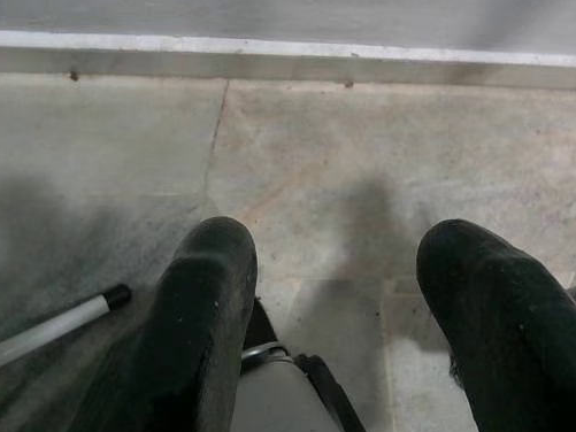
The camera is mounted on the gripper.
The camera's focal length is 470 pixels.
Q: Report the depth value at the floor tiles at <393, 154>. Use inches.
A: 27.4 in
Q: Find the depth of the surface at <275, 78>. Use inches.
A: 27.1 in
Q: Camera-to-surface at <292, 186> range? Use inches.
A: 26.7 in
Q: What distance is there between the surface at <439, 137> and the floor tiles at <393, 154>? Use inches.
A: 3.1 in
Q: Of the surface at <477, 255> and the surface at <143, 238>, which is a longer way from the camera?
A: the surface at <143, 238>
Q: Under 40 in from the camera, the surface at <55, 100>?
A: yep
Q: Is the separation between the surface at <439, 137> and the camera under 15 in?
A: nope
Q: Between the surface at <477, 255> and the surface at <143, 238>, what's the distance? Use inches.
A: 24.4 in
